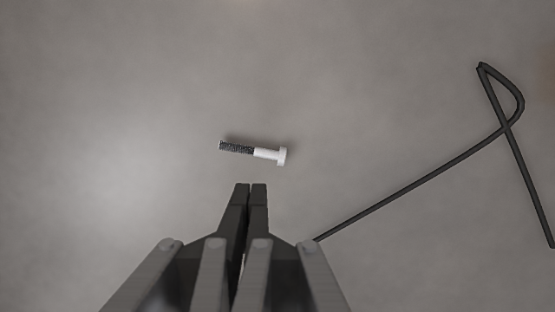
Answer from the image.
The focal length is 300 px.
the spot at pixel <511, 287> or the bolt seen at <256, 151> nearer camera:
bolt seen at <256, 151>
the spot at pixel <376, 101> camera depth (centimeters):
23
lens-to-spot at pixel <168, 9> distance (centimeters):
21
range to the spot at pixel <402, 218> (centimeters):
26
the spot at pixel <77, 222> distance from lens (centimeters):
27
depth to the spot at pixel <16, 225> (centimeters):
28
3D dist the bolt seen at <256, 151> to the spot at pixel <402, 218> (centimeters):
14
